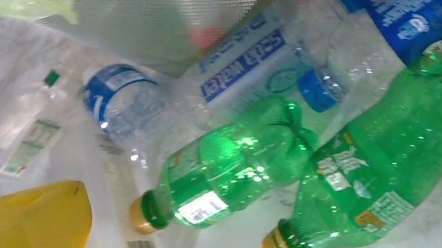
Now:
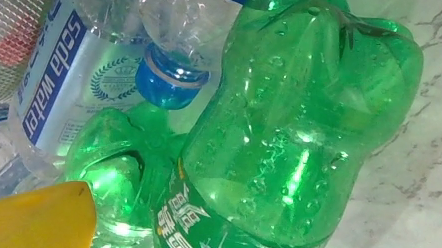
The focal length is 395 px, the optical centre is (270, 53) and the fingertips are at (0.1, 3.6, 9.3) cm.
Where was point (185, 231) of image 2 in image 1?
[345, 172]
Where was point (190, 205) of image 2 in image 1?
[354, 158]
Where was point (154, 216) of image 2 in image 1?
[312, 164]
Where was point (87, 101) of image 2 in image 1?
[258, 87]
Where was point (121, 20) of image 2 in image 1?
[308, 46]
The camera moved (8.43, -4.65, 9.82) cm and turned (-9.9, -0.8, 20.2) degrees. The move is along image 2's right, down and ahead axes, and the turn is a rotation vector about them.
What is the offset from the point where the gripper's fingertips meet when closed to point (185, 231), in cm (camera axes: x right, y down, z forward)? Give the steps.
Match in image 1: (345, 172)
Lens distortion: small
Corrected for the turn = (345, 172) rotated by (9.9, 0.8, -20.2) degrees = (372, 69)
Disparity in x = 372 − 185 = 187 px
Pixels from centre = 372 − 270 = 102 px
Depth = (focal length × move right − pixels from centre × move ahead) ÷ disparity = (395 × 8.43 − 102 × 9.82) ÷ 187 = (3329.85 − 1001.64) ÷ 187 = 2328.21 ÷ 187 = 12.5 cm
Right of the camera = (x − centre x) × depth ÷ focal length = (185 − 270) × 12.5 ÷ 395 = -2.7 cm
Down from the camera = (y − centre y) × depth ÷ focal length = (231 − 53) × 12.5 ÷ 395 = 5.6 cm
From the fingertips = (right, down, depth) − fingertips = (-2.7, 5.6, 12.5) − (0.1, 3.6, 9.3) = (-2.8, 2.0, 3.2) cm
Would the fingertips close on that exact spot? no
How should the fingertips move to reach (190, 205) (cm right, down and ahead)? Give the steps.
Match in image 1: (354, 158)
Lens distortion: small
Corrected for the turn = (354, 158) rotated by (9.9, 0.8, -20.2) degrees = (376, 54)
Disparity in x = 376 − 190 = 186 px
Pixels from centre = 376 − 270 = 106 px
Depth = (focal length × move right − pixels from centre × move ahead) ÷ disparity = (395 × 8.43 − 106 × 9.82) ÷ 186 = (3329.85 − 1040.92) ÷ 186 = 2288.93 ÷ 186 = 12.3 cm
Right of the camera = (x − centre x) × depth ÷ focal length = (190 − 270) × 12.3 ÷ 395 = -2.5 cm
Down from the camera = (y − centre y) × depth ÷ focal length = (205 − 53) × 12.3 ÷ 395 = 4.7 cm
From the fingertips = (right, down, depth) − fingertips = (-2.5, 4.7, 12.3) − (0.1, 3.6, 9.3) = (-2.6, 1.1, 3.0) cm
Would the fingertips close on that exact spot? no
